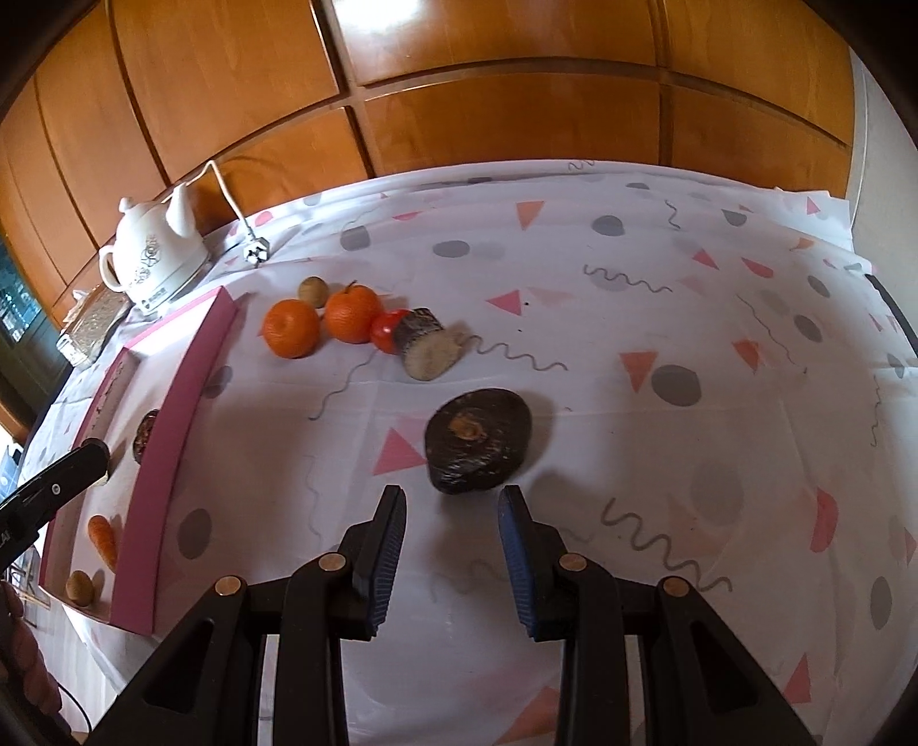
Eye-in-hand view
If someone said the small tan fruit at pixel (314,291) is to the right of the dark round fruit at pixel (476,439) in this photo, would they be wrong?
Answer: yes
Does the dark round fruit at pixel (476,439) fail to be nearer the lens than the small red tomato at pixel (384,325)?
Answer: no
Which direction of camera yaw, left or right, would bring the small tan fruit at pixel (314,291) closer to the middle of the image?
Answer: left
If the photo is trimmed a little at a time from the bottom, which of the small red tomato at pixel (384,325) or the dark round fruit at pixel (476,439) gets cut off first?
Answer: the dark round fruit
